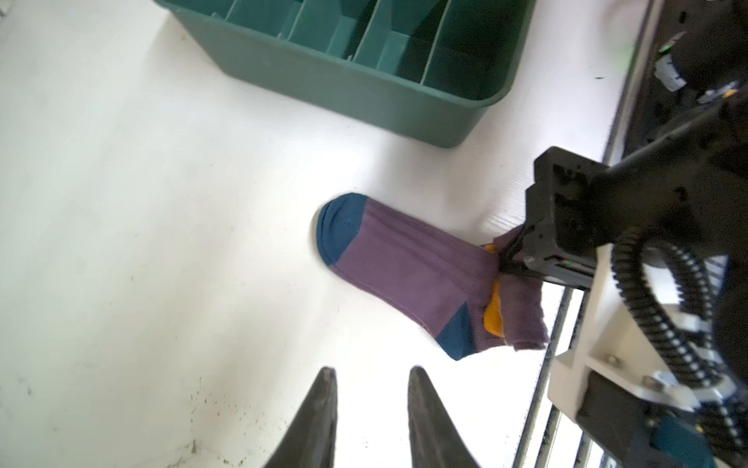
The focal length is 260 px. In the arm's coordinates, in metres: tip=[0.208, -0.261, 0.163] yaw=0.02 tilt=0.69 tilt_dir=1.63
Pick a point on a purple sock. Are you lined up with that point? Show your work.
Purple sock: pixel (408, 263)
Spot straight below the gripper: (376, 331)
Offset right in the image: about 0.031 m
Offset up in the image: about 0.058 m
Image right, in the arm's axes = (cos(yaw), sin(yaw)) = (cos(0.02), sin(0.02)) = (1.000, 0.020)
Image up, in the arm's axes = (-sin(yaw), cos(yaw)) = (-0.020, 1.000)
Move = offset right * image right + offset up * image up = 0.031 * (1.000, 0.020) + 0.058 * (-0.020, 1.000) = (0.030, 0.059) m
Target = tip + move = (0.208, -0.261) + (0.030, 0.059) = (0.238, -0.202) m
Length of the move = sqrt(0.030^2 + 0.059^2) = 0.066 m
Lined up (within 0.02 m)? 0.066 >= 0.02, so no
